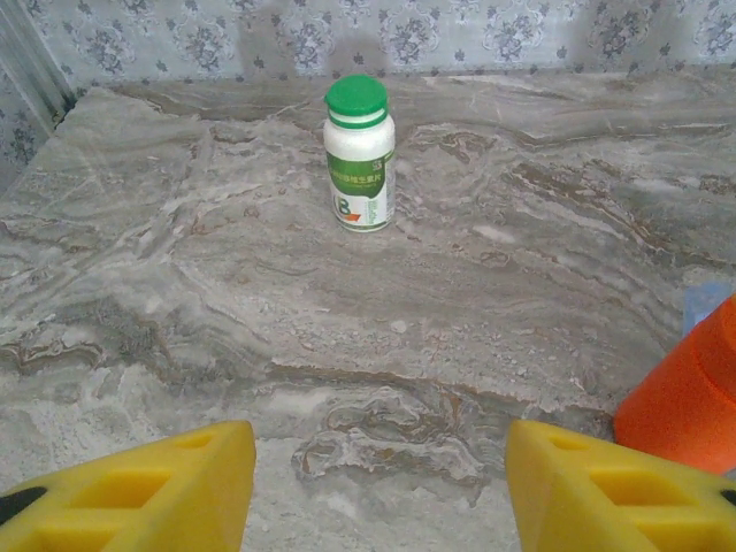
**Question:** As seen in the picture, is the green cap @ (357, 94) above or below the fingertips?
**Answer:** Above

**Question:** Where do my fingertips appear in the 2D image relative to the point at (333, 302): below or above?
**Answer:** Below

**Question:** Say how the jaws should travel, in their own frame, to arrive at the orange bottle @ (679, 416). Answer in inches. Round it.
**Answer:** 5 inches right, 3 inches down and 3 inches forward

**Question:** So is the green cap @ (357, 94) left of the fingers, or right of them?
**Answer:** Left

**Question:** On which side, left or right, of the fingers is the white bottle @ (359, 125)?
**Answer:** Left

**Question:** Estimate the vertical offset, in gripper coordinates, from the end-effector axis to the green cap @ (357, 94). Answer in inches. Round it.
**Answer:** 2 inches up

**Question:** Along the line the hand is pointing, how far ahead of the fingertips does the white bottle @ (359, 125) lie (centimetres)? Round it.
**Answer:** ~24 centimetres

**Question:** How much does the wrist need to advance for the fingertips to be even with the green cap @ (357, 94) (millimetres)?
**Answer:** ~245 millimetres

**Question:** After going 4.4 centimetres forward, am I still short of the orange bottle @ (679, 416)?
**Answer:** Yes

